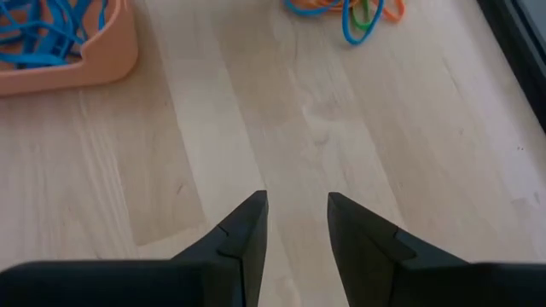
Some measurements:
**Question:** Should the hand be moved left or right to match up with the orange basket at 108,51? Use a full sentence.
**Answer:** Compared with the jaws, the orange basket at 108,51 is off to the left.

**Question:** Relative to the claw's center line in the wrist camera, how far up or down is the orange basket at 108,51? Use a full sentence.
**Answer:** In the eye-in-hand camera, the up/down gap between the gripper's aim and the orange basket at 108,51 is 5.6 cm up.

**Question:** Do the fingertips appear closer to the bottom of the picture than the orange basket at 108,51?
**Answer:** Yes.

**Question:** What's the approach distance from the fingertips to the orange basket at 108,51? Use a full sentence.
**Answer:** The remaining forward travel before the fingers are even with the orange basket at 108,51 is 8.3 cm.

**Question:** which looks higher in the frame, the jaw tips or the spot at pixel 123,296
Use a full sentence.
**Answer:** In the frame, the jaw tips appear higher than the spot at pixel 123,296.

